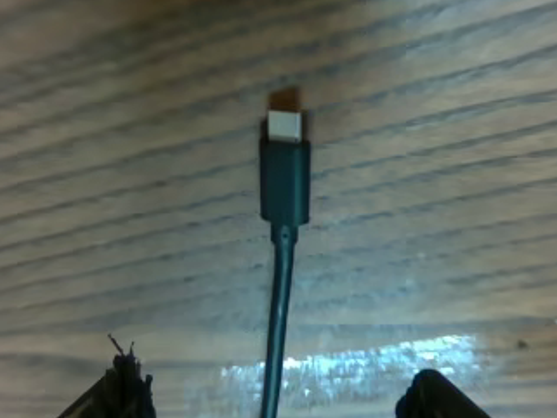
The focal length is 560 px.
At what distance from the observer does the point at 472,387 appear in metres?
0.160

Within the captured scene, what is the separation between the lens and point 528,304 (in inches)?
5.83

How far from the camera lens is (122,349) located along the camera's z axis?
0.162 metres

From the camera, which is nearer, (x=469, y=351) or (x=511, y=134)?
(x=511, y=134)

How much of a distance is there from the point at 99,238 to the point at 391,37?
0.088 metres

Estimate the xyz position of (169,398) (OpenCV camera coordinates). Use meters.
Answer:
(-0.032, 0.055, 0.168)

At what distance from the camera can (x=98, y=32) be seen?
0.126 metres

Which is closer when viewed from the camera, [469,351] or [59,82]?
[59,82]

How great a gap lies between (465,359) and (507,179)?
54 mm

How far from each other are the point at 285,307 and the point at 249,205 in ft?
0.099

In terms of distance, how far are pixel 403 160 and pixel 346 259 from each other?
1.18 inches

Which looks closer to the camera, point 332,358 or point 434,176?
point 434,176

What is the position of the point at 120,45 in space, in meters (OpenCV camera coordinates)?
(-0.036, -0.037, 0.127)

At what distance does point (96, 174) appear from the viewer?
0.140 m

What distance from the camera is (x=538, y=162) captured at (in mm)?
132

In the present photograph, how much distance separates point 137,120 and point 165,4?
0.028 metres

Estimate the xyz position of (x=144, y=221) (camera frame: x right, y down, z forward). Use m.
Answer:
(-0.034, 0.003, 0.144)

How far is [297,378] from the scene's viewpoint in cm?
16.2

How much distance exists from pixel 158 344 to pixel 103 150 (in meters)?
0.058

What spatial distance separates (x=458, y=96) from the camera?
127mm

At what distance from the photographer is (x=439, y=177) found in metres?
0.135
